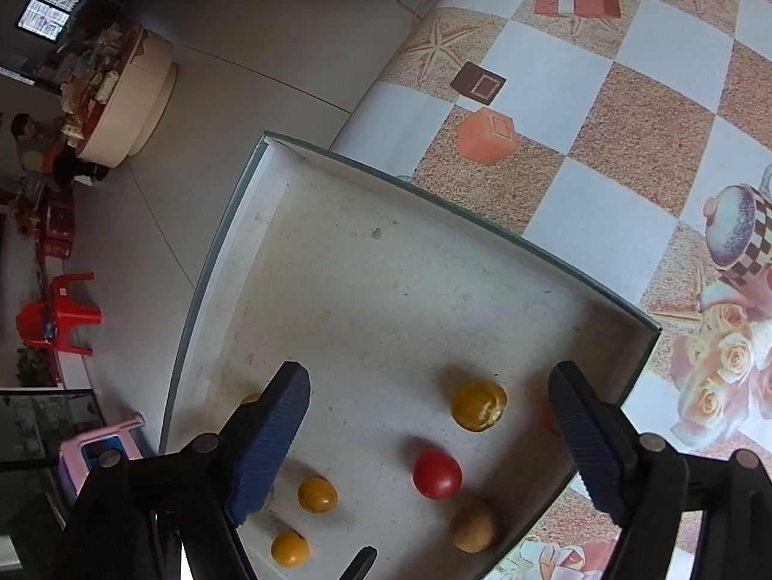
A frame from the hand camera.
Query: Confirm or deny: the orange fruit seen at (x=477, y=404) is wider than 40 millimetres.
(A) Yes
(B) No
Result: (B) No
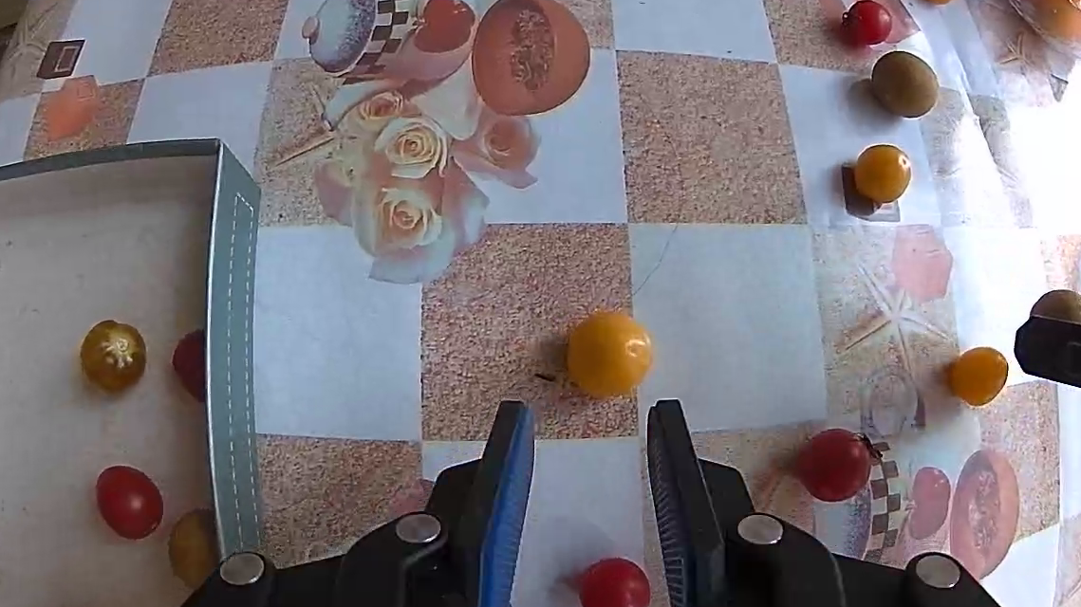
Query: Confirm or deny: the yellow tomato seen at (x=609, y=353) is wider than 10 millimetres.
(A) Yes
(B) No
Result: (A) Yes
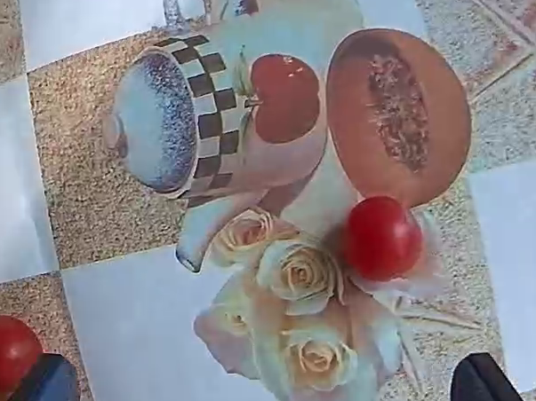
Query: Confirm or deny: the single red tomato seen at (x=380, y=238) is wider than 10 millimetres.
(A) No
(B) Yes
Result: (B) Yes
